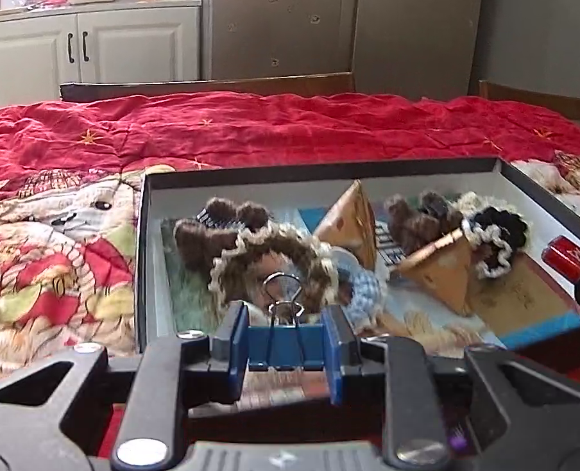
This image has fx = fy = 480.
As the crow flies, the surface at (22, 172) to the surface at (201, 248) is 0.24 meters.
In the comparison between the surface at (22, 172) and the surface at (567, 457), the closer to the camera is the surface at (567, 457).
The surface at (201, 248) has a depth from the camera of 0.29 meters.
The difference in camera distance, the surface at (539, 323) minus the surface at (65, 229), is -0.07 meters.
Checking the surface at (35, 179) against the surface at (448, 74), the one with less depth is the surface at (35, 179).
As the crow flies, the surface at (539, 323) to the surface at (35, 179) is 0.43 meters.
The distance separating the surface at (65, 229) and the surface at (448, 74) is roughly 1.49 meters.
